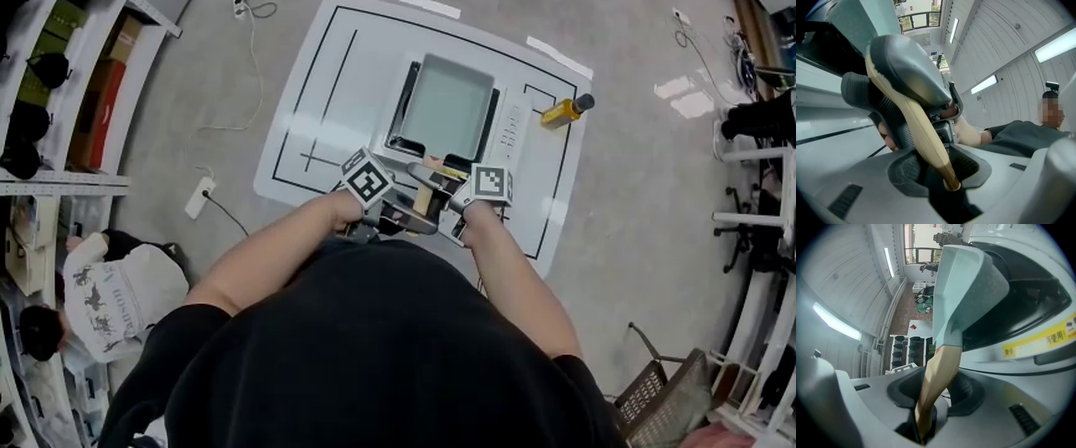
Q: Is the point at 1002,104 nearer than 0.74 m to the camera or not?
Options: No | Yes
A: No
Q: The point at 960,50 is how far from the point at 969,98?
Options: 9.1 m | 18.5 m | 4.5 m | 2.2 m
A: 2.2 m
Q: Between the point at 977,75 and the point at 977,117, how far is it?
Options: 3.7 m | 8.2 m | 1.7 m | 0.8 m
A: 1.7 m
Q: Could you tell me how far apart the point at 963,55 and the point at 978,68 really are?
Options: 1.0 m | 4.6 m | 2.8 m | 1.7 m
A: 1.0 m
